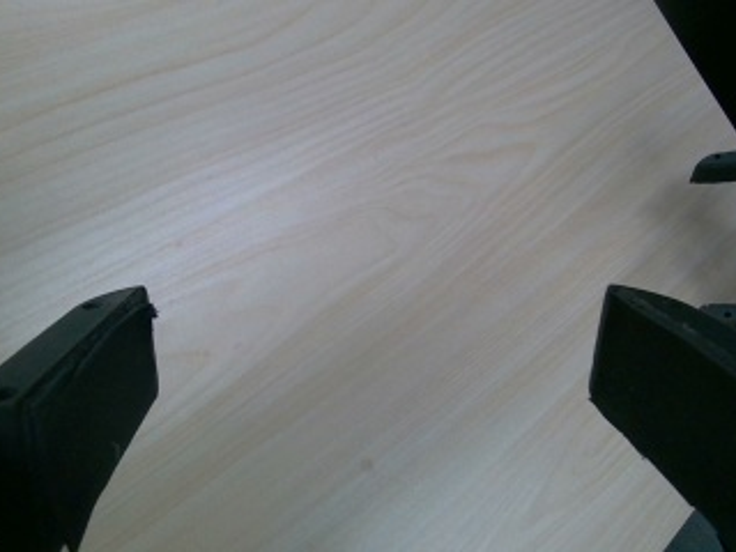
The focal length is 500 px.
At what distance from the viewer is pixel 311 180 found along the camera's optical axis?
0.26 meters

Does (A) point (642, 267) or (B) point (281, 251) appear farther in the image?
(A) point (642, 267)

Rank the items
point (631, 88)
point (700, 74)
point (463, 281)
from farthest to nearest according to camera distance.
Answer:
point (700, 74), point (631, 88), point (463, 281)

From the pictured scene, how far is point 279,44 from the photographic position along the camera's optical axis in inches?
10.45

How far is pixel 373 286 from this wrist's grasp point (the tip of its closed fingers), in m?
0.15

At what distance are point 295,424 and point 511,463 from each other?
121 millimetres

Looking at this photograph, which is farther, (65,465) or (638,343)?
(638,343)

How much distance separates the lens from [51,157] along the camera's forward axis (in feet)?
0.68

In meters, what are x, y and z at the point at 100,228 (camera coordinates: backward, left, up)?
(-0.210, 0.119, 0.021)

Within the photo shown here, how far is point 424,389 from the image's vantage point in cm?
25.9

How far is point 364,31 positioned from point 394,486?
250 mm

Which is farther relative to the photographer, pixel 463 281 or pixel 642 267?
pixel 642 267

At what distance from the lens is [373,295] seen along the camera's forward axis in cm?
25.8

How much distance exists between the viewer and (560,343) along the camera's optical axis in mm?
300

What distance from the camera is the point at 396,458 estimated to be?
245 mm

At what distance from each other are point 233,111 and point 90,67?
0.07 m

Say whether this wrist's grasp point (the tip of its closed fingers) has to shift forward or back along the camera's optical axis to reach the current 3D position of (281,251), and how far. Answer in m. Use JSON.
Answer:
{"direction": "forward", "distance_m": 0.130}

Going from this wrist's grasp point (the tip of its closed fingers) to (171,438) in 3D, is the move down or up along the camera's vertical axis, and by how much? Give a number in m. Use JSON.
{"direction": "down", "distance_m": 0.063}

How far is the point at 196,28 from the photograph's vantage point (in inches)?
9.76

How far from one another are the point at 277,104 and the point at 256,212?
2.43 inches

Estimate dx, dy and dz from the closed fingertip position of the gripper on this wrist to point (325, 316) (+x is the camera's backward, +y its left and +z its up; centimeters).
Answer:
(-13.2, 2.2, -1.3)

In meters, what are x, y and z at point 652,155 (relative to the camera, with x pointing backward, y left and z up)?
(-0.368, -0.199, 0.085)

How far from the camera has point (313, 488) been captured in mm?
226

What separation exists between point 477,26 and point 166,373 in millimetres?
282

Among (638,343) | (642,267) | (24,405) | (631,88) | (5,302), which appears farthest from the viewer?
(631,88)

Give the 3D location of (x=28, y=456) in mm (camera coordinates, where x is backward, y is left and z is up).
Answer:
(-57, 41, -22)

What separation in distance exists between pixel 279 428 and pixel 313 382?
2.6 centimetres
